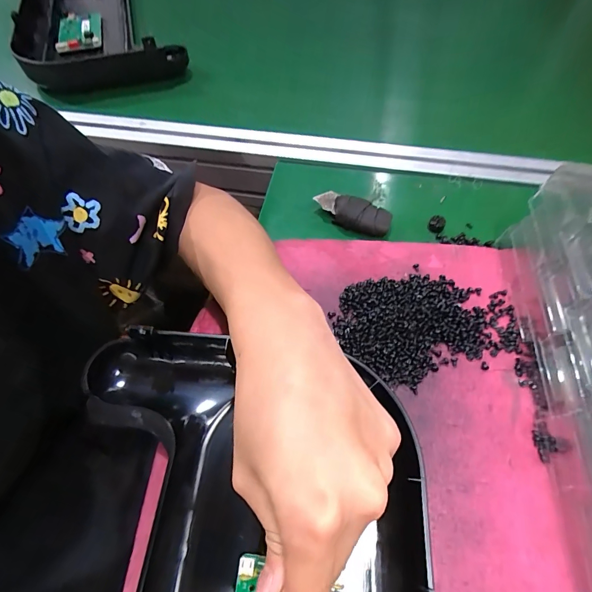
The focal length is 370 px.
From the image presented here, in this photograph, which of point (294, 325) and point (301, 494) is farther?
point (294, 325)

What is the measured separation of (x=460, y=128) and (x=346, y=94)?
0.440 meters

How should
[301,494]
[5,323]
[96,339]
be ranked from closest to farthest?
[301,494], [5,323], [96,339]

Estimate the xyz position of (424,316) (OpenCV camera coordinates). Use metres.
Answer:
(0.096, 0.016, 0.274)

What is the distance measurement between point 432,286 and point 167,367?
0.678 ft

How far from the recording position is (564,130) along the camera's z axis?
107.7 centimetres

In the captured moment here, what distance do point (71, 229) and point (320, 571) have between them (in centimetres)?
26.3

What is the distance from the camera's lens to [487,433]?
9.52 inches

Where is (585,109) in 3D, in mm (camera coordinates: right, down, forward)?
(792, -510, 1002)

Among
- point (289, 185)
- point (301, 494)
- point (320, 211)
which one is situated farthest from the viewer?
point (289, 185)

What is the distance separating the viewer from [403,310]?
0.274 metres

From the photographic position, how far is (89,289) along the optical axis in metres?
0.298

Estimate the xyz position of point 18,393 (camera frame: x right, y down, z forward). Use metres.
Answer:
(-0.194, 0.068, 0.256)

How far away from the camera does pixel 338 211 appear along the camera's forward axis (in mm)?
334

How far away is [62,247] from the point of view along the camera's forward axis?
26.5 centimetres

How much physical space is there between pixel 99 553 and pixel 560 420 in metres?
0.390

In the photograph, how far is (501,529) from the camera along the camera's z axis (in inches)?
8.42

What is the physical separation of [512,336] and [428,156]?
218mm

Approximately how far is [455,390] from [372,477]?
13.3cm

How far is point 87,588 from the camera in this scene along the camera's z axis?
1.043ft

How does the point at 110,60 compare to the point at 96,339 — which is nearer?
the point at 96,339

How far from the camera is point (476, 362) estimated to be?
10.47 inches

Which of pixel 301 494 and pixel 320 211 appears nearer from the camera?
pixel 301 494
